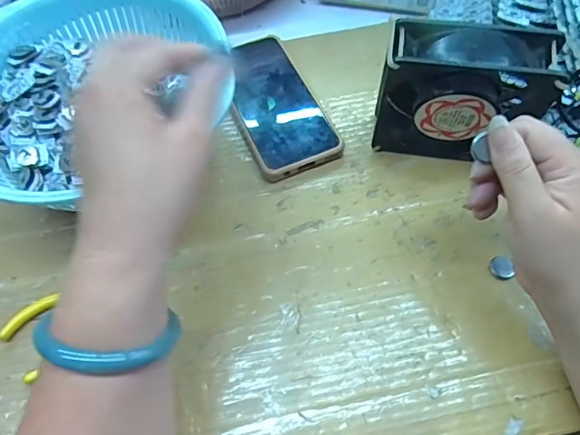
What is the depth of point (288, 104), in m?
0.432
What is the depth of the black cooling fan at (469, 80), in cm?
36.2
